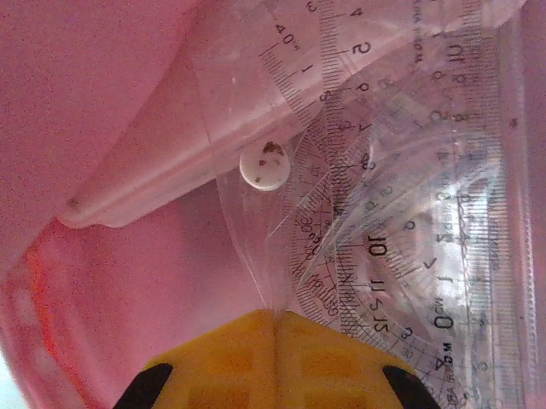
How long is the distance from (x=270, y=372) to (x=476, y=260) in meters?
0.07

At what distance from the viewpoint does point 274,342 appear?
0.232 ft

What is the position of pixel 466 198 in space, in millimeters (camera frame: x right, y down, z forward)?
(54, -2, 93)

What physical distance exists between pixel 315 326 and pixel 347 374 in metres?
0.02

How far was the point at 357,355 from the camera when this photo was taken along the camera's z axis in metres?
0.07

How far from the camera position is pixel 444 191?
94mm

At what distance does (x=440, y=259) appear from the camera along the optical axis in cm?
9.5

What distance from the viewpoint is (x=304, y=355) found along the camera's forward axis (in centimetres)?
6.9

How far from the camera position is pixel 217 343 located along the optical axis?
0.233ft

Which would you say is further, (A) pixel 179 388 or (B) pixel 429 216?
(B) pixel 429 216

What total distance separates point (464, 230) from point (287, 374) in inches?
2.56

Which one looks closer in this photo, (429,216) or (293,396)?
(293,396)

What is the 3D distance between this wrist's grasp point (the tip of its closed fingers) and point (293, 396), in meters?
0.04

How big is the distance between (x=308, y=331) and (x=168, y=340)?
7.6cm

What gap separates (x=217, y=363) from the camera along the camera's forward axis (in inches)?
2.58

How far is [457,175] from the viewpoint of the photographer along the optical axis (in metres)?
0.09

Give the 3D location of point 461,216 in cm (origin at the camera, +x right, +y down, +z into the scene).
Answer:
(5.3, 0.3, 9.3)

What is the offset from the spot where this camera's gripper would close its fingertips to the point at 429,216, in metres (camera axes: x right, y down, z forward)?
(0.044, -0.030, 0.002)

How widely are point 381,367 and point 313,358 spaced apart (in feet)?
0.05

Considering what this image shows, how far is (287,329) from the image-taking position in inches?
3.03

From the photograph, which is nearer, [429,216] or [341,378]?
[341,378]

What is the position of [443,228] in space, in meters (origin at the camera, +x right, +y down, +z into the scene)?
(0.049, 0.007, 0.095)
